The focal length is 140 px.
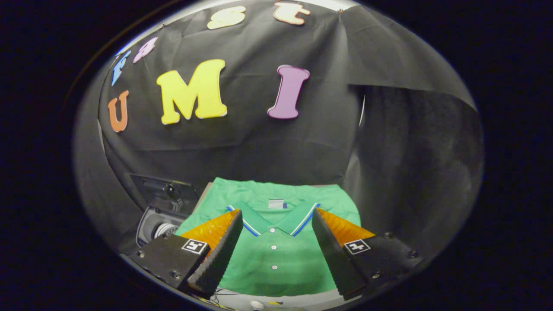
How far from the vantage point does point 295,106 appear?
589 millimetres

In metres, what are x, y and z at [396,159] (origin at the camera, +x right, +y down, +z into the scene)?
(0.431, 0.009, 0.382)

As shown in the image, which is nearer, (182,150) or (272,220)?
(272,220)

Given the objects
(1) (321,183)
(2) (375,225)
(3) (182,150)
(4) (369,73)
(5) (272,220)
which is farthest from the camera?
(1) (321,183)

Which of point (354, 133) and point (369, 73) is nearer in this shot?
point (369, 73)

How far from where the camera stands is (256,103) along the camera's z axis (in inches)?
21.81

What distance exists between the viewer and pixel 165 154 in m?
0.60

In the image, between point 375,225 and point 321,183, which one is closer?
point 375,225

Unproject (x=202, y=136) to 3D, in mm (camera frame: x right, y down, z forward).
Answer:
(-376, -114, 594)

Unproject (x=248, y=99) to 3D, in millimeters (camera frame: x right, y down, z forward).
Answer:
(-138, -282, 536)

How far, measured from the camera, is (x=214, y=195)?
0.28 m

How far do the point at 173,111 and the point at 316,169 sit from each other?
813 millimetres

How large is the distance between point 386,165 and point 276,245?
522mm

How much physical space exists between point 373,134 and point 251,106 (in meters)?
0.55

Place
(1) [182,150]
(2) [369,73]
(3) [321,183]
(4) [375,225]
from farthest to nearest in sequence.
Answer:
(3) [321,183] > (1) [182,150] > (4) [375,225] > (2) [369,73]

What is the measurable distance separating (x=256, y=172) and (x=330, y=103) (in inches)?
21.62

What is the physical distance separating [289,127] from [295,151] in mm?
145

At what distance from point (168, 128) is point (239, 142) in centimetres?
40.8

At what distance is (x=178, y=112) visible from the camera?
492mm

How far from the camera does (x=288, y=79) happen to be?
50.7 cm

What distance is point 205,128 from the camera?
22.62 inches

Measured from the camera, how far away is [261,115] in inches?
23.13

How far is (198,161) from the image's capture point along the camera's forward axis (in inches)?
25.97
